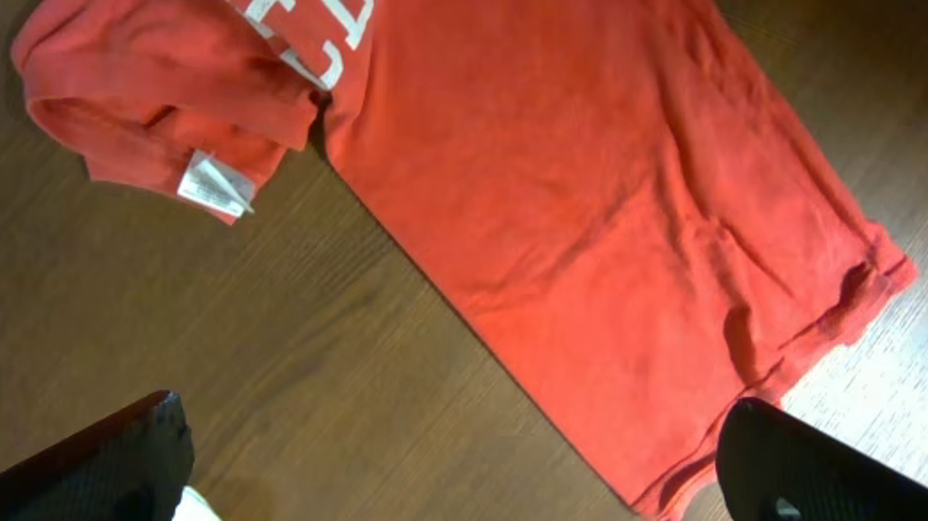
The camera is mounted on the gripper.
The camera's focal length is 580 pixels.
end effector to the red T-shirt at x=571, y=146 axial ... 0.253 meters
the red T-shirt at x=571, y=146 lateral side ... right
